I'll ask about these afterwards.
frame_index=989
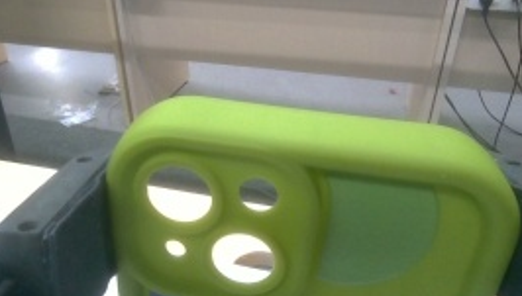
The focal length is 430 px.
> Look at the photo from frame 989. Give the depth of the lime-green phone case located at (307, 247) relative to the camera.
3.2 inches
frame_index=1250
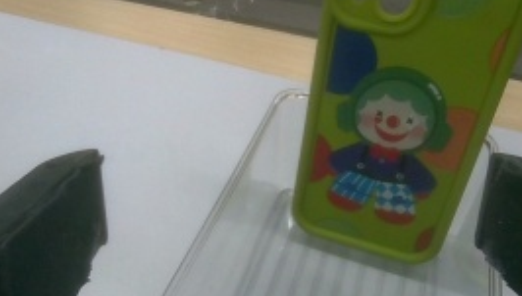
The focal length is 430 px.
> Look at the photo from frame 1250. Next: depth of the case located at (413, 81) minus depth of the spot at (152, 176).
-3.7 inches
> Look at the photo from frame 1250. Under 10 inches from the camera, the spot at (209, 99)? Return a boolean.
false
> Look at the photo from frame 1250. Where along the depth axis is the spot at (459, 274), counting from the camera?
8.7 inches
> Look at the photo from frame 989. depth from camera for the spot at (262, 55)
61.5 inches
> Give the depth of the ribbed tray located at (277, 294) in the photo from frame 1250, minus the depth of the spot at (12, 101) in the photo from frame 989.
-70.9 inches
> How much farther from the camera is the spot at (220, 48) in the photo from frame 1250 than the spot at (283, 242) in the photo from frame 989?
12.8 inches
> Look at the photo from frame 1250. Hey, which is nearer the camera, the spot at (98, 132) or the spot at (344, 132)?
the spot at (344, 132)
